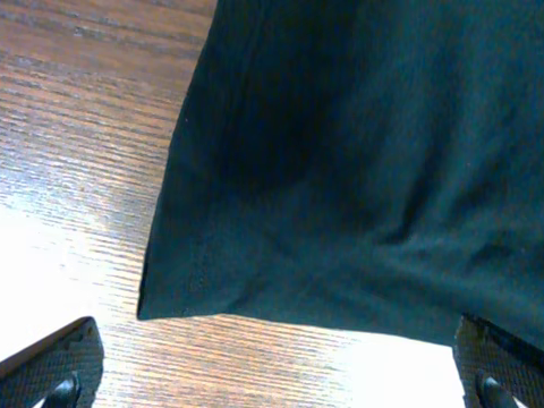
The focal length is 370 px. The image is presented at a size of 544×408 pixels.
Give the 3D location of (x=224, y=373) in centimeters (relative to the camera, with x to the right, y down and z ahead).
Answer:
(-1.7, 6.2, 13.5)

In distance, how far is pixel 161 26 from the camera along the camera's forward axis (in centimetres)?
10.2

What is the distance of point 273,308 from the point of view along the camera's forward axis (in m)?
0.122

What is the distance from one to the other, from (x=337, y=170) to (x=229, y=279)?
47mm

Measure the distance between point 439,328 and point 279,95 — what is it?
0.096m

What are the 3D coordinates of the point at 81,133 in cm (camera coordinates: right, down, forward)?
(-5.6, -2.1, 11.0)

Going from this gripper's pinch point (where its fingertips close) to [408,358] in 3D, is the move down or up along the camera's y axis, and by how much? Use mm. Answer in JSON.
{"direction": "down", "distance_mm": 24}

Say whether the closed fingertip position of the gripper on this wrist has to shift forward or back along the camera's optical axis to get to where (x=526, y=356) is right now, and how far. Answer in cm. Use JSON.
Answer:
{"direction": "back", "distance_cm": 2.6}

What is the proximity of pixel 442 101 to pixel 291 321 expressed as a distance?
0.084 metres

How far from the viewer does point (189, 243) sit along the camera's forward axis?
111 mm

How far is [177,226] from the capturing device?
11.1 cm

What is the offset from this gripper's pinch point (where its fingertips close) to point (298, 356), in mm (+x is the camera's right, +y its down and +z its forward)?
(8, 22, 38)

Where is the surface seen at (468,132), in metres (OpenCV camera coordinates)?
(0.059, -0.022, 0.109)

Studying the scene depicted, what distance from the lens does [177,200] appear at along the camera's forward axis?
0.361 ft

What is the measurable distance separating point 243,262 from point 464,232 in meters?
0.070

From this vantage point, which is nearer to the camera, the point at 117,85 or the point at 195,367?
the point at 117,85

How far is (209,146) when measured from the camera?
0.109 metres

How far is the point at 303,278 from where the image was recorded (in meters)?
0.119

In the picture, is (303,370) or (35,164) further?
(303,370)

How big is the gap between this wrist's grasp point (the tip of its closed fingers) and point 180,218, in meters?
0.044

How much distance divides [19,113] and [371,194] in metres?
0.106

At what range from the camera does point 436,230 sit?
0.375 ft

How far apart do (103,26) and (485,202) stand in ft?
0.404

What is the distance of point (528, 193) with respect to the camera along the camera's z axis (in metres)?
0.112
